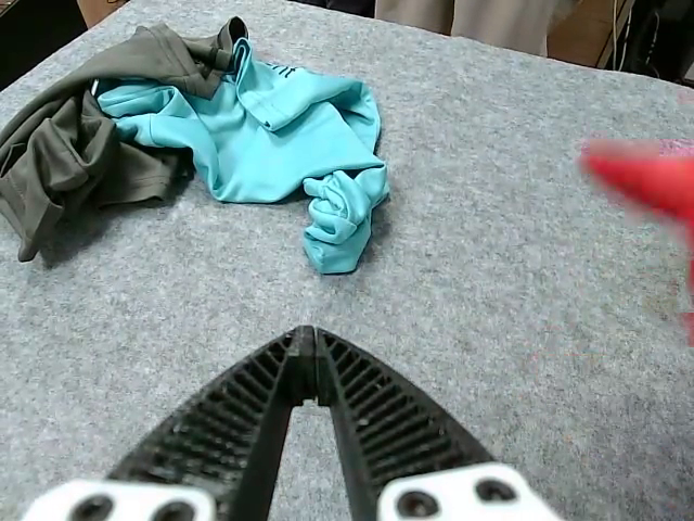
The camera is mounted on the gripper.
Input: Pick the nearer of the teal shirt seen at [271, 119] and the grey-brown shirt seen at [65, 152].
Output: The grey-brown shirt
